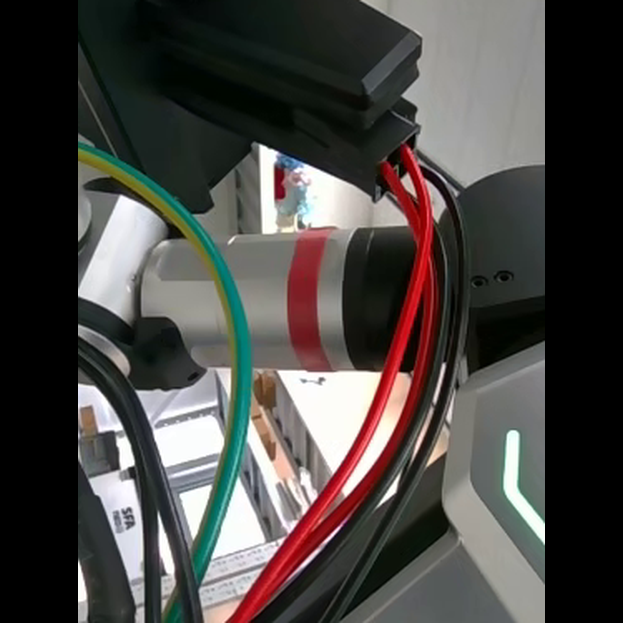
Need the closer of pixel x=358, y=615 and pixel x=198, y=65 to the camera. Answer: Pixel x=198, y=65.
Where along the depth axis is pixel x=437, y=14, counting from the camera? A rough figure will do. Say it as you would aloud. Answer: Two hundred seventy-eight centimetres.
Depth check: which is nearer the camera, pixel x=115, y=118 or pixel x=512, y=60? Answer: Pixel x=115, y=118.
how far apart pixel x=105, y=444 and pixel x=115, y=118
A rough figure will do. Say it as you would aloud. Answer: Three hundred seventeen centimetres.
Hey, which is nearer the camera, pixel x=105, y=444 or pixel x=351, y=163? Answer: Pixel x=351, y=163.
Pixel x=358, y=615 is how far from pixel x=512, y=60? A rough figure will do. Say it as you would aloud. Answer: Two hundred fifty-three centimetres.
